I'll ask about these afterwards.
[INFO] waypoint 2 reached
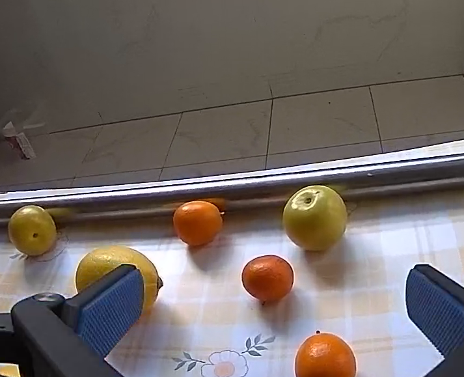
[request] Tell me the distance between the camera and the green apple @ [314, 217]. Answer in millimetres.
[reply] 340 millimeters
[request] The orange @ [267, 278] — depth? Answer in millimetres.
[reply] 322 millimeters
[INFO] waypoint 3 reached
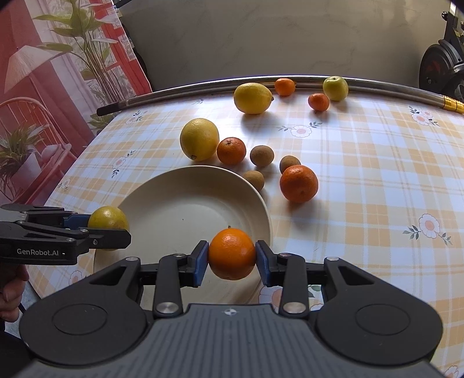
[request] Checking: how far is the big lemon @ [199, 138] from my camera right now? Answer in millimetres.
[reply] 268 millimeters
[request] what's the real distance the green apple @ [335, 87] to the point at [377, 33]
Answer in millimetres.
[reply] 1124 millimeters
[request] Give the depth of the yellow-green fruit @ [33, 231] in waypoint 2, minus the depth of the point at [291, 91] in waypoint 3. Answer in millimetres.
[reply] 55 millimeters
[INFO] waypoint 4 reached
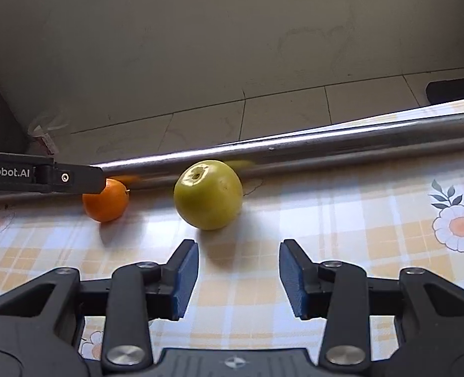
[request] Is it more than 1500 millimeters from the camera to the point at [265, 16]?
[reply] No
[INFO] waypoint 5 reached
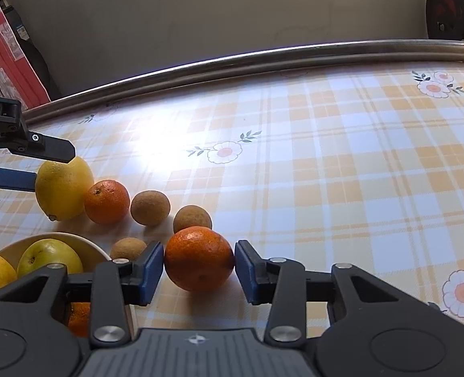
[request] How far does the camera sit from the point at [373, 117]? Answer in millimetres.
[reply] 249 millimeters
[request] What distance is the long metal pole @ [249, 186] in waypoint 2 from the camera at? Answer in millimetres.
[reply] 402 millimeters
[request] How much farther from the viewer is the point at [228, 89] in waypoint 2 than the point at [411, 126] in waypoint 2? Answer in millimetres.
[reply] 252 millimeters
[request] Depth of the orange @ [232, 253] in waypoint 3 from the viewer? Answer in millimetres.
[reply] 122 millimeters
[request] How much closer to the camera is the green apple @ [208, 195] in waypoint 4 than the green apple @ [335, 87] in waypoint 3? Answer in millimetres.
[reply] 64 millimeters
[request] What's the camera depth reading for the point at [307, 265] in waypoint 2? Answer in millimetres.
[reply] 353 millimeters
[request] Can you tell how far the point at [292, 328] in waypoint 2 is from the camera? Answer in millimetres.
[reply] 316 millimeters
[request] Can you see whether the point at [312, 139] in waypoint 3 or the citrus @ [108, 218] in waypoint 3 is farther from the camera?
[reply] The point at [312, 139] in waypoint 3
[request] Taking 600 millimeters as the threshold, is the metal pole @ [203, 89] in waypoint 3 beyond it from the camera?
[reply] No
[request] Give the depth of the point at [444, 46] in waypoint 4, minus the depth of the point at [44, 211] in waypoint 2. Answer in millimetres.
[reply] 660 millimeters
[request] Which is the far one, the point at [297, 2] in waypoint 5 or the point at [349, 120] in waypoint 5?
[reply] The point at [297, 2] in waypoint 5
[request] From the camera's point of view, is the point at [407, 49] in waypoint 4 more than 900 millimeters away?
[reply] Yes
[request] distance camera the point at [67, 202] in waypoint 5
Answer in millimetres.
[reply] 218 millimeters
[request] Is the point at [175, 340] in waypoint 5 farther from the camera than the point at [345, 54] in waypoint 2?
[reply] No
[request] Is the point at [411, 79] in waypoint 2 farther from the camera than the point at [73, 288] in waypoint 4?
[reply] Yes
